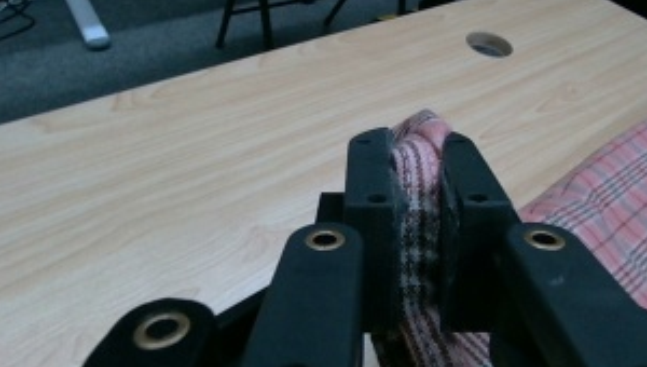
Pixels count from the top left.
From where this photo was taken, how far away is the wooden table @ (128, 178) (cm)?
=> 31.7
the point at (389, 85) or the point at (113, 162) nearer to camera
=> point at (113, 162)
I'd like the distance from the camera to the point at (212, 232). In cm, please.
=> 29.2
quick q: the point at (518, 33) under 75 centimeters from the cam?
=> Yep
distance from camera to the point at (548, 212) (cm)?
=> 29.9
Between the point at (581, 130) and the wooden table @ (128, 178), what's the distance (cm)?
=> 35.9
Depth to the point at (581, 130), please. In cm, please.
=> 38.5
The point at (473, 22) — depth (cm)?
=> 50.0
